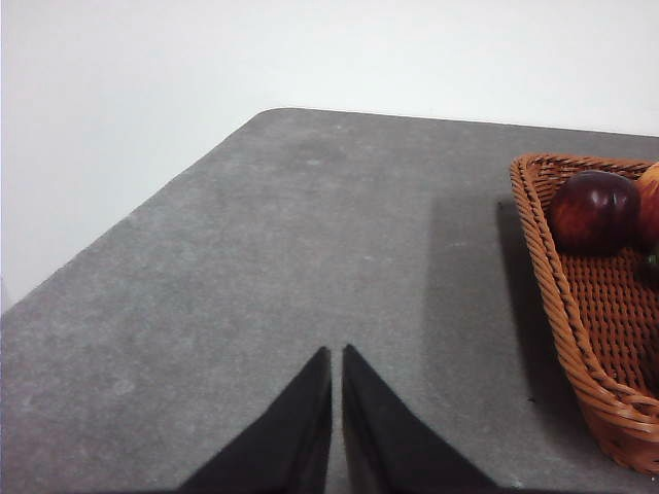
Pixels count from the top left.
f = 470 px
Checking: how far is point (141,408) from my camera right now?
a: 9.7in
b: 6.1in
c: 3.8in
d: 15.6in
a
Checking: how far is point (619,142) from my camera right now?
a: 13.8in
b: 25.1in
c: 45.9in
d: 83.9in
b
Checking: how far is point (116,102) from my camera right now?
a: 48.6in
b: 30.7in
b
